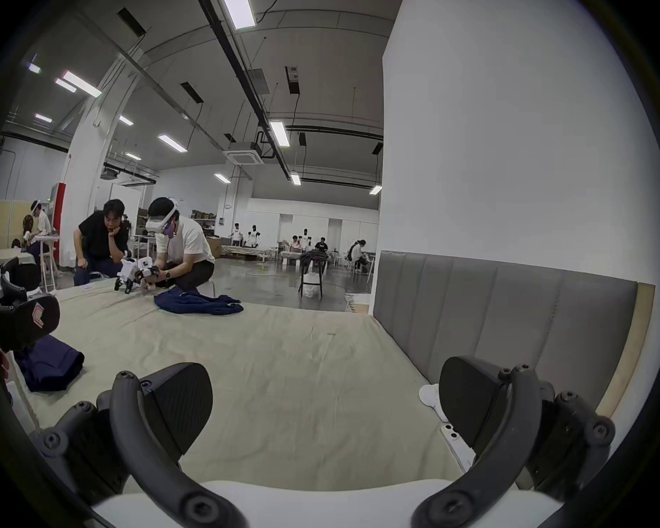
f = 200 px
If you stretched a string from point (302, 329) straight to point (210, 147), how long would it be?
911 centimetres

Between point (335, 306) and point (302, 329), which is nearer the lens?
point (302, 329)

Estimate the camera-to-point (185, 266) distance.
118 centimetres

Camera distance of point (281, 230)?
772 centimetres

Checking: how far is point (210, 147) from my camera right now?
659 centimetres

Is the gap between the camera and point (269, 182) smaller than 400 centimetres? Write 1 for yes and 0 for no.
0

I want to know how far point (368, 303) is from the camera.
313 centimetres

